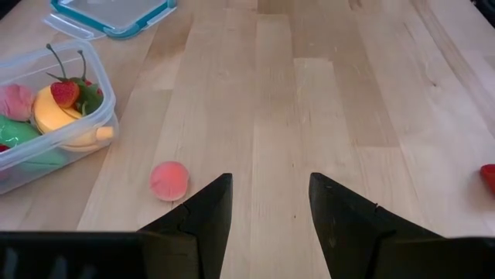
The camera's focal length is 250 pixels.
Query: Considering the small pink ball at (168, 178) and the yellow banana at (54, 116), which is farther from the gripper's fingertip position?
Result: yellow banana
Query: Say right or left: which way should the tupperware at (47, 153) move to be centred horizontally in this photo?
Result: right
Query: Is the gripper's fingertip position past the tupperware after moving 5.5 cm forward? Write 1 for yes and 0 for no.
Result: 0
